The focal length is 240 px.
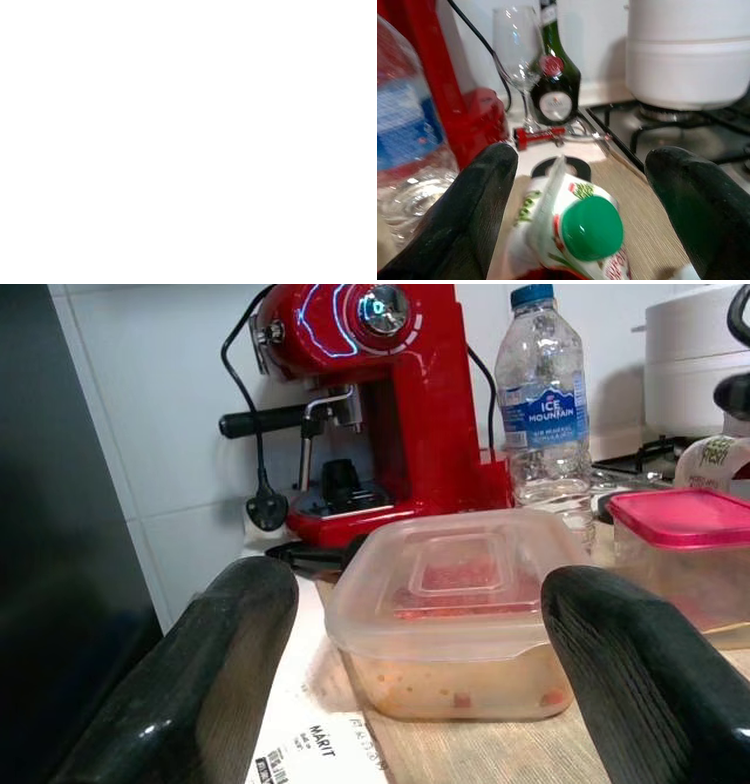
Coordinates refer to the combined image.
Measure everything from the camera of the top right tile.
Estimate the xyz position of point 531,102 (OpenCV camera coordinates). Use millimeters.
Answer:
(-56, -65, 428)

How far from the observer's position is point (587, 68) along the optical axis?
20.81 inches

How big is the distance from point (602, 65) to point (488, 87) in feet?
0.831

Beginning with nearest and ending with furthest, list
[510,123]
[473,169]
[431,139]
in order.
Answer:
[473,169] < [431,139] < [510,123]

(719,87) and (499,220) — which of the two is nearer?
(499,220)

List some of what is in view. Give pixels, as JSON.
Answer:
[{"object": "green-capped carton", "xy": [578, 234]}]

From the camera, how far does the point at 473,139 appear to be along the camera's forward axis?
0.324 meters

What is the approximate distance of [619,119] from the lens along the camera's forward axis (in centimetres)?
42.4

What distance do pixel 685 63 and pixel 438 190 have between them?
1.130 ft

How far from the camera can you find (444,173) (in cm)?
18.9

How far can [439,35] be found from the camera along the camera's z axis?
0.907 feet

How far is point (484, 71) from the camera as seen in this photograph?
0.457 meters

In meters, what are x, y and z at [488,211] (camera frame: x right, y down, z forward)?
(-0.022, 0.021, 0.069)

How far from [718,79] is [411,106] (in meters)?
0.380

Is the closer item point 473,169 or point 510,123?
point 473,169

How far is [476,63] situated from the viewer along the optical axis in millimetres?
442

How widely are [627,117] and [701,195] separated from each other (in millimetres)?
369

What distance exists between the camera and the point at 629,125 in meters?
0.392
